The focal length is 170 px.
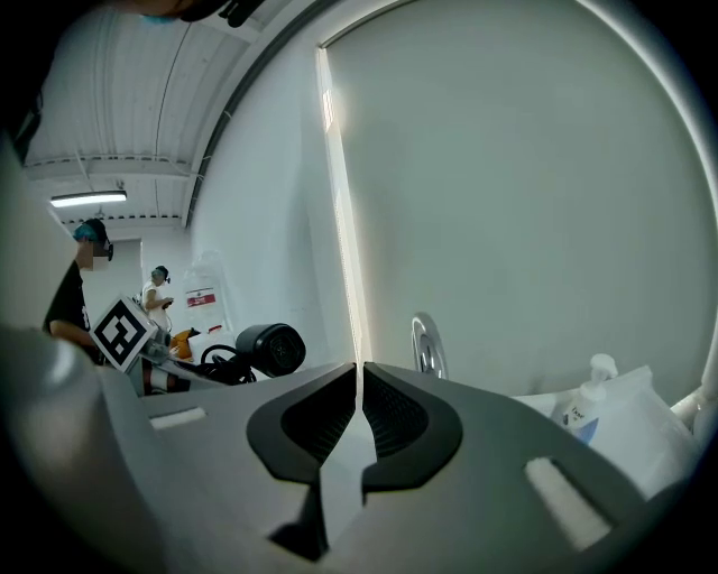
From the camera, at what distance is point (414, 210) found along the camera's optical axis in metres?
0.406

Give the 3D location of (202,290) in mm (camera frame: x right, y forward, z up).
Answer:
(-1060, 899, -47)

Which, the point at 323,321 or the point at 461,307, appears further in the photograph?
the point at 323,321

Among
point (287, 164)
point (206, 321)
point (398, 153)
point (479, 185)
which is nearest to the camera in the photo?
point (479, 185)

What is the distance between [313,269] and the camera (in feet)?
1.388

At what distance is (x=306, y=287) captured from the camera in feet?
1.470

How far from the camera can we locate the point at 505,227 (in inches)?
11.68

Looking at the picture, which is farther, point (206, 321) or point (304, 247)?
point (206, 321)

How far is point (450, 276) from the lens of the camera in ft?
1.242

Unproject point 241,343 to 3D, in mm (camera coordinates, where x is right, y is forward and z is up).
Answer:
(-184, 225, -93)

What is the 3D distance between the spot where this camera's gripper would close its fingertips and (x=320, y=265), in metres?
0.357

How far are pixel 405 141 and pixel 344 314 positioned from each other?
531 mm

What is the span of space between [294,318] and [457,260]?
0.485 metres

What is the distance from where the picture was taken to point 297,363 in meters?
0.212

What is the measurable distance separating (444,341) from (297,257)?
17.83 inches

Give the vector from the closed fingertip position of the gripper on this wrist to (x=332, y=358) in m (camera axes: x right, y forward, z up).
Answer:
(-0.066, 0.323, -0.146)

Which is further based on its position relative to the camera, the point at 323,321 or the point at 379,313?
the point at 379,313

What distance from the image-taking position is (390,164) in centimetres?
42.0

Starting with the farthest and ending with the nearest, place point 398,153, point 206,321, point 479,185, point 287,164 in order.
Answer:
point 206,321
point 287,164
point 398,153
point 479,185

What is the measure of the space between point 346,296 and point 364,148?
0.477m

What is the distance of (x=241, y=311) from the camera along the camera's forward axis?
0.798m

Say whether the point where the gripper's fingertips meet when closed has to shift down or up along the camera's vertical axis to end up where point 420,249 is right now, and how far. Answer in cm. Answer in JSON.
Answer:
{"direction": "up", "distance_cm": 14.1}

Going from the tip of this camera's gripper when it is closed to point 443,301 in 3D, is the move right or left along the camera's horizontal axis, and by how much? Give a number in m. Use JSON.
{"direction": "right", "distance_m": 0.213}

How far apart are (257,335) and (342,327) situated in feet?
0.977

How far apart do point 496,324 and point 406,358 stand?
254 mm

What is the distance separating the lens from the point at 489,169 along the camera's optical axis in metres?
0.292

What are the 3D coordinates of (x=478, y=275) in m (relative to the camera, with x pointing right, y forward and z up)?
(0.272, 0.343, 0.020)
